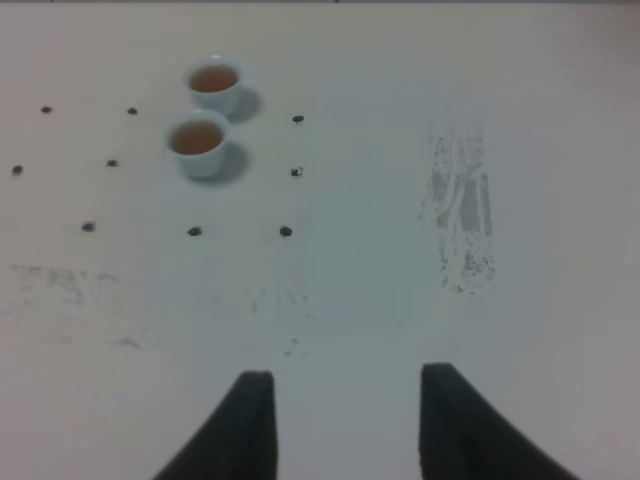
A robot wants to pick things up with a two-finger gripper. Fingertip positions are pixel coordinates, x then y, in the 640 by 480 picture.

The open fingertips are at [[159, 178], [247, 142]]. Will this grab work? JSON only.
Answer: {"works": true}

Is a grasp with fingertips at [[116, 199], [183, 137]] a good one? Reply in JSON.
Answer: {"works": false, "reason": "finger_hits_object"}

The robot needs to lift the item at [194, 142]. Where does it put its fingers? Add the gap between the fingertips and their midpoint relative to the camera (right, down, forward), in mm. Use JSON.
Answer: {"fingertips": [[157, 168], [248, 147]], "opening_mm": 78, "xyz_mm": [-102, -71, 521]}

